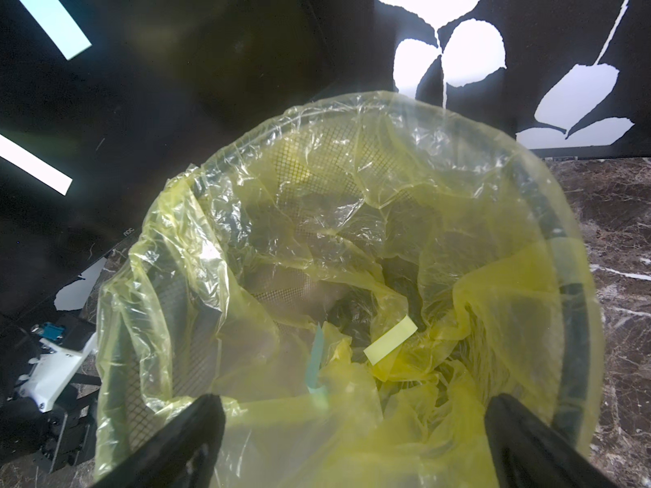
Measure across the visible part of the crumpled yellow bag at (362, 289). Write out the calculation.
Physical span ≈ 24.4 cm
Edges: (99, 289), (595, 289)
Span in pixels = 595 − 99 = 496 px
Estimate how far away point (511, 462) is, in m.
0.080
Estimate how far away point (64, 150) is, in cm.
24.5
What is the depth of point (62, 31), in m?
0.190
